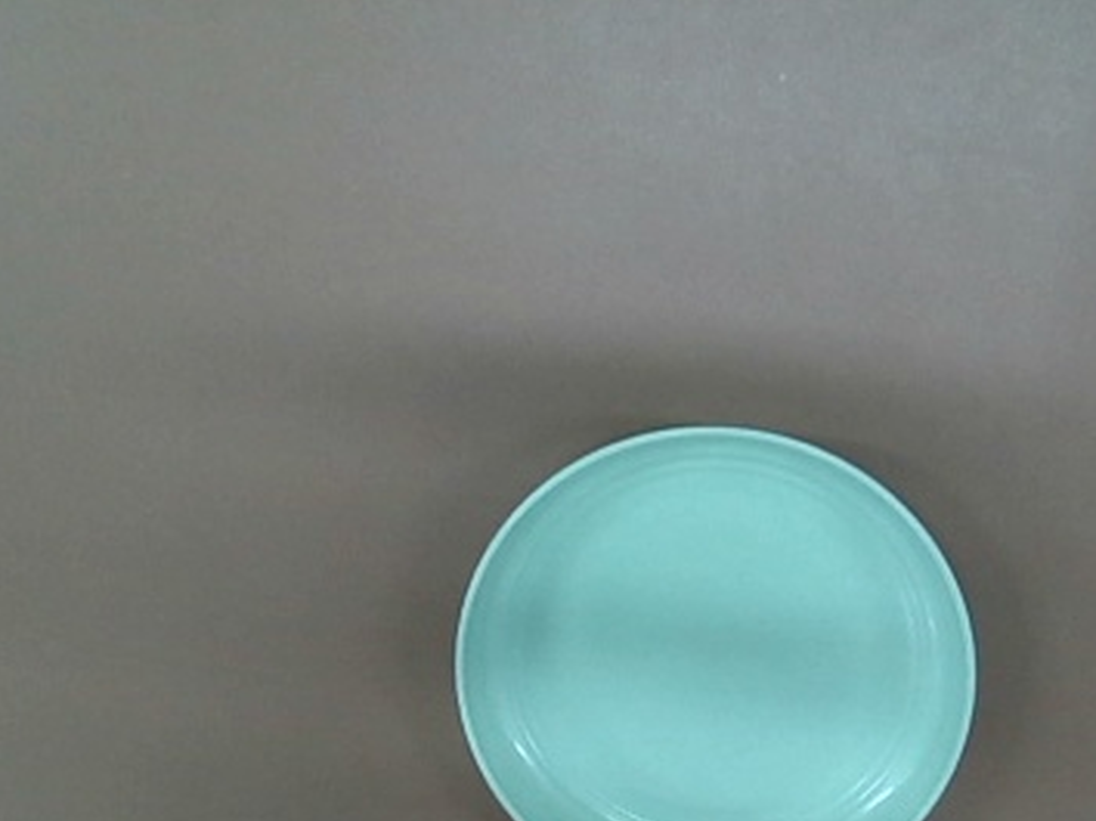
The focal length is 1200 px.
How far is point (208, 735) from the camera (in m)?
0.506
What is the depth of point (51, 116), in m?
0.448
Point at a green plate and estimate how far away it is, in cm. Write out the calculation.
Position in the image: (716, 655)
Endpoints: (456, 670), (973, 670)
Size in the image = 973 - 456 = 517 px
Actual size ≈ 19.7 cm
Depth = focal length × actual size / size in the image = 1200 × 19.7 / 517 = 45.7 cm
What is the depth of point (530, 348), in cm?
45.7
